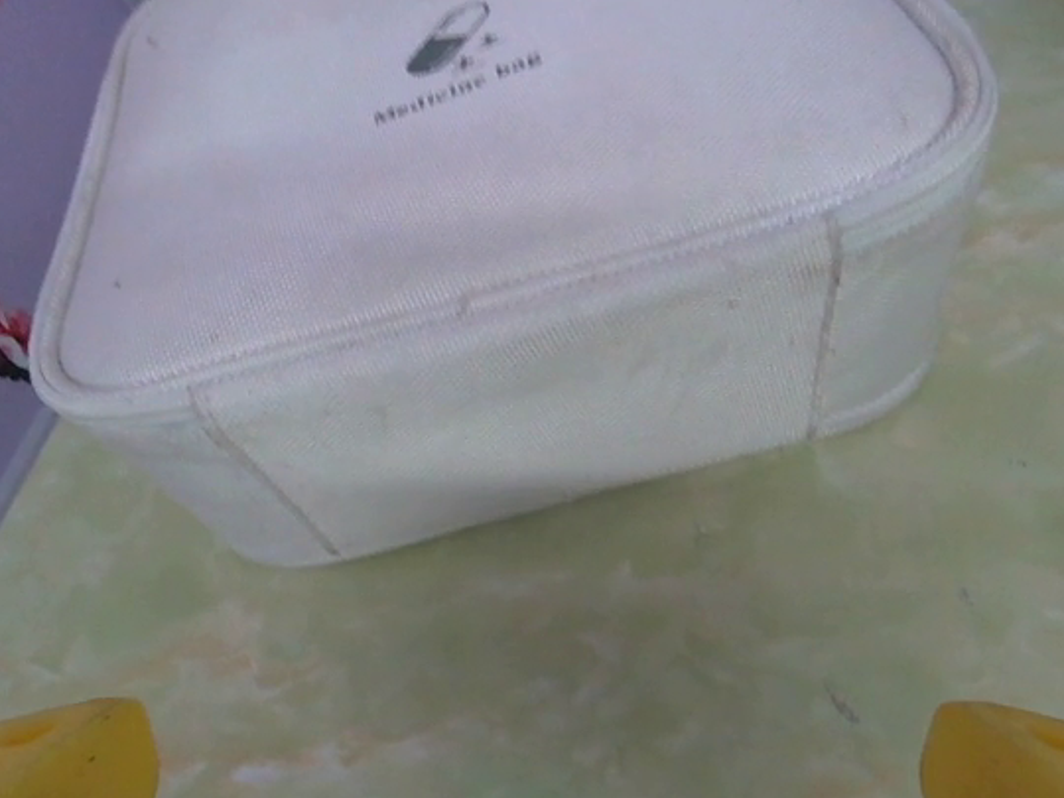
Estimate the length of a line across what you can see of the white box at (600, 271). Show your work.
Real span: about 24.5 cm
Edge pixels: (48, 271), (948, 271)
Span in the image = 948 - 48 = 900 px
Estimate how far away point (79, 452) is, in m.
0.31
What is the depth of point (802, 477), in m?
0.23
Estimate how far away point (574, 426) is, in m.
0.21
